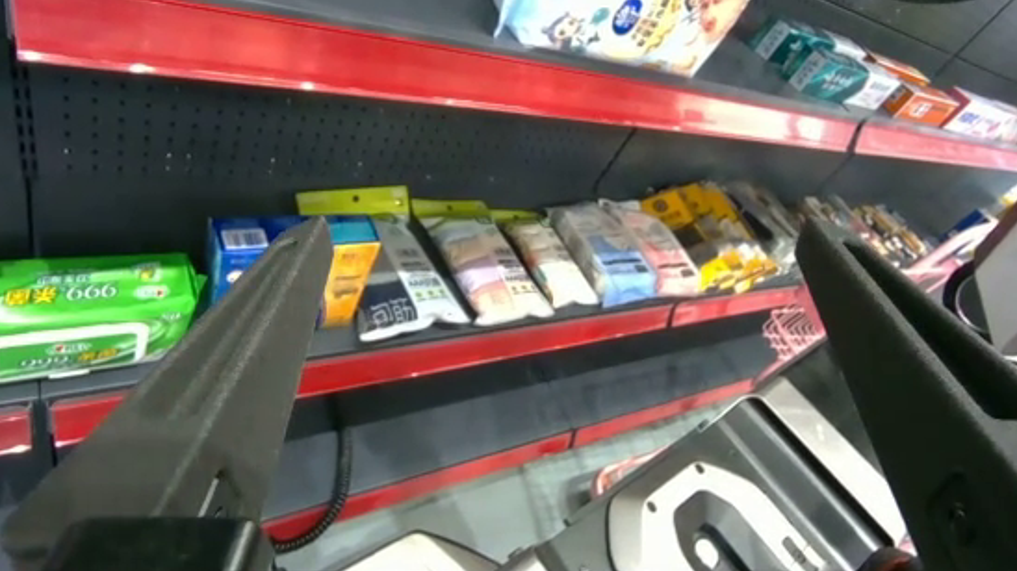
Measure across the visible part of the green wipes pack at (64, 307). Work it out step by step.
Actual size ~ 11.2 cm
Edges: (62, 260), (67, 375)
Size in pixels = sqrt((67 - 62)**2 + (375 - 260)**2) = 115 px
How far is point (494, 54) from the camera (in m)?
0.43
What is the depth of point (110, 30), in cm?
31.0
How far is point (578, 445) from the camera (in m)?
1.40
